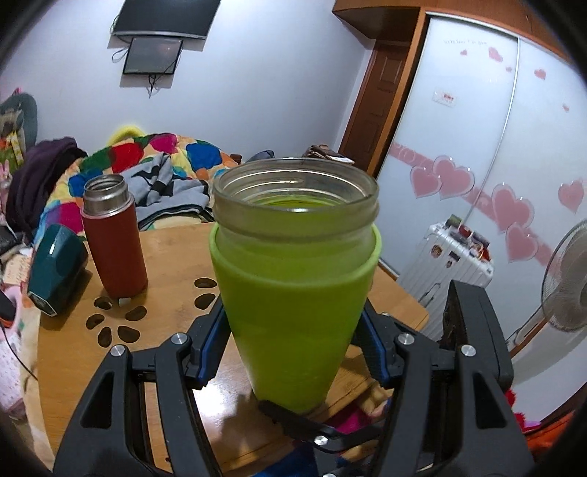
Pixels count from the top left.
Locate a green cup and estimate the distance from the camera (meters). (294, 279), 0.05 m
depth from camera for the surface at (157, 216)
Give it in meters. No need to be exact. 0.47 m
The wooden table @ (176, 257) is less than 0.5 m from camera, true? yes
